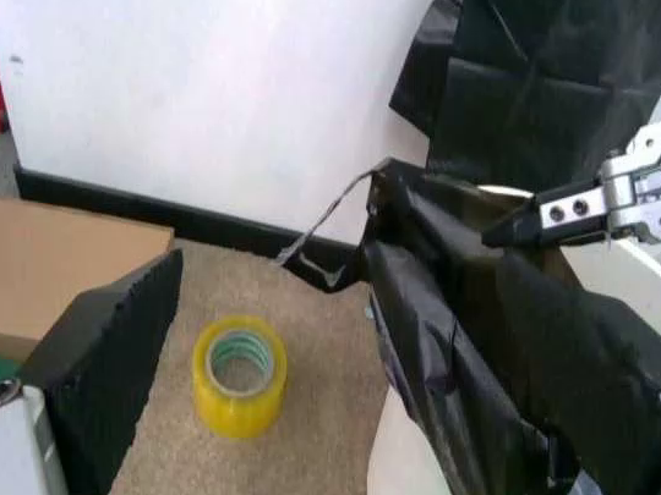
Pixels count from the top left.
Q: how far is the spot at <386, 149> from the yellow tape roll at pixel <240, 375> in real life
A: 0.301 m
Q: In this picture, how far from the camera is the yellow tape roll at pixel <240, 375>?
A: 0.519 m
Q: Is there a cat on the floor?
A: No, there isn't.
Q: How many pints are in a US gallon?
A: Eight pints
Q: in the picture how much farther away the spot at <386, 149> is than the spot at <141, 326>
A: 0.451 m
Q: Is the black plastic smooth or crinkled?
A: Crinkled
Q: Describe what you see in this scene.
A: A roll of yellowish tape sits on a speckled brown floor near a white wall with a black baseboard. On the right, crinkled black plastic hangs over a white rounded object, with a metal and black mechanical part beside it. A brown cardboard box is on the left, partly hidden by a dark gripper finger.
